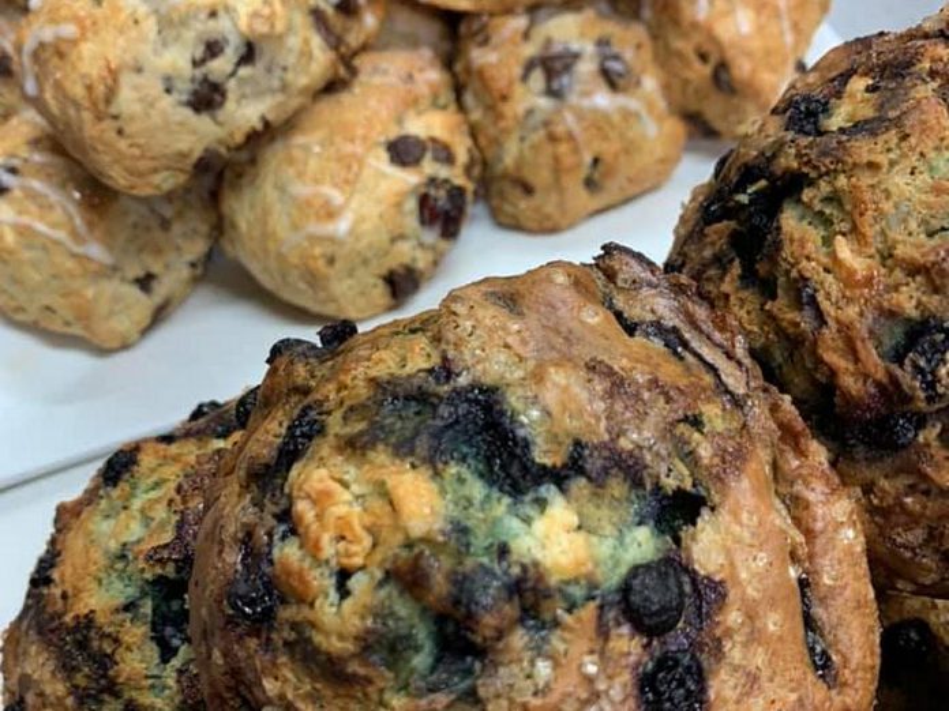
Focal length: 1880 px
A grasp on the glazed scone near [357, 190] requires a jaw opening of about 5.5 centimeters.
